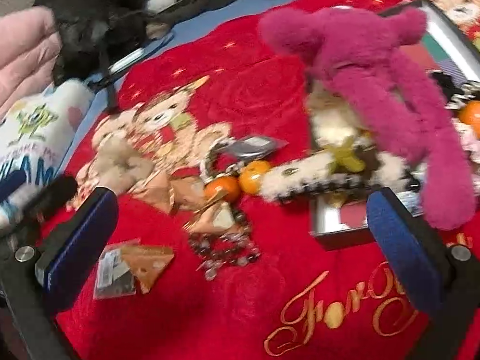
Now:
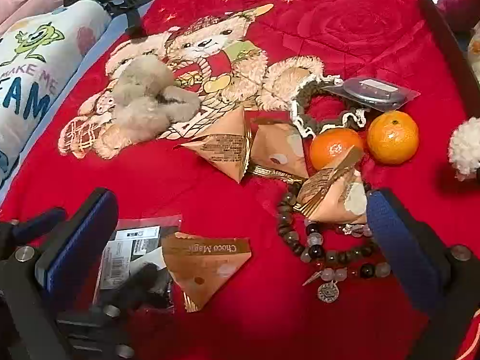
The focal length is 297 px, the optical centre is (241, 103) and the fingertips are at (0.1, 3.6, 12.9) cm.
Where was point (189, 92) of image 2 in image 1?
[144, 159]
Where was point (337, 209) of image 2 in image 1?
[207, 226]
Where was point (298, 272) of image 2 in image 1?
[197, 263]
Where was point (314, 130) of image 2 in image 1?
[213, 178]
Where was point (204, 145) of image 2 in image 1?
[145, 195]
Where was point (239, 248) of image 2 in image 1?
[165, 252]
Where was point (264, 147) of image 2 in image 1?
[178, 193]
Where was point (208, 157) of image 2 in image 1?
[149, 202]
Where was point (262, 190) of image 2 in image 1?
[183, 218]
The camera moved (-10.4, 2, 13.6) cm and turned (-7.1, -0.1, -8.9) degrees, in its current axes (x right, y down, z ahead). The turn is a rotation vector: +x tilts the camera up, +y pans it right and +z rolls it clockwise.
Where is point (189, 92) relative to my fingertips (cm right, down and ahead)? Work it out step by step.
Same point in image 1: (144, 159)
Lens distortion: too large to triangulate
Depth by eye ~ 31.4 cm
Right of the camera = (x - centre x) * depth / focal length = (189 - 241) * 31.4 / 297 = -5.5 cm
Down from the camera = (y - centre y) * depth / focal length = (92 - 103) * 31.4 / 297 = -1.2 cm
From the fingertips = (right, down, depth) - fingertips = (-5.5, -1.2, 31.4) - (0.1, 3.6, 12.9) = (-5.6, -4.8, 18.5) cm
If I closed now, would that point be between the fingertips? no
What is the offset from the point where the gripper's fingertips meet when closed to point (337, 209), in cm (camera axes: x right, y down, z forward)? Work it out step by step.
Same point in image 1: (207, 226)
Lens distortion: too large to triangulate
Depth by eye ~ 15.6 cm
Right of the camera ~ 5.5 cm
Down from the camera ~ 6.0 cm
From the fingertips = (right, down, depth) - fingertips = (5.5, 6.0, 15.6) - (0.1, 3.6, 12.9) = (5.4, 2.4, 2.7) cm
If I closed now, would that point be between the fingertips? no
